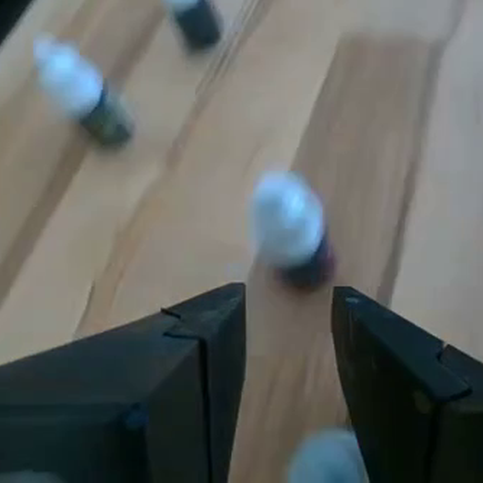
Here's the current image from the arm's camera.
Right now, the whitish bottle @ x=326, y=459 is 0.045 m from the gripper tips.
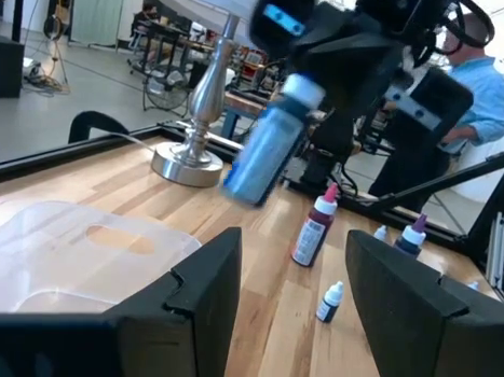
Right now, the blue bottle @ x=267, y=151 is 0.135 m from the gripper tips.
